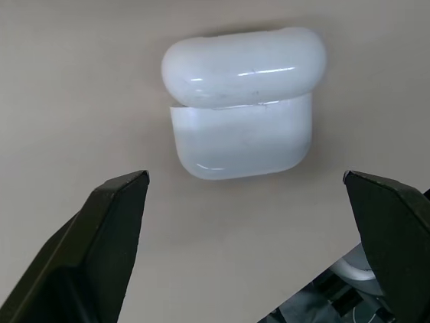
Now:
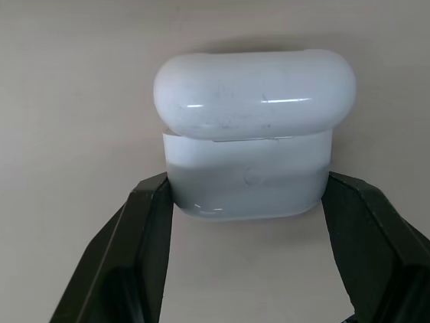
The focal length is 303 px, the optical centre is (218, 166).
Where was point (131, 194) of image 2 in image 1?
on the gripper
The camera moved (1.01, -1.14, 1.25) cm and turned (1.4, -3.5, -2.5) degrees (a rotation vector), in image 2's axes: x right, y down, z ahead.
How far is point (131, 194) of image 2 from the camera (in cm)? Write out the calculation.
Match in image 1: it moves with the camera, so can't triangulate
Depth by eye: about 7.9 cm
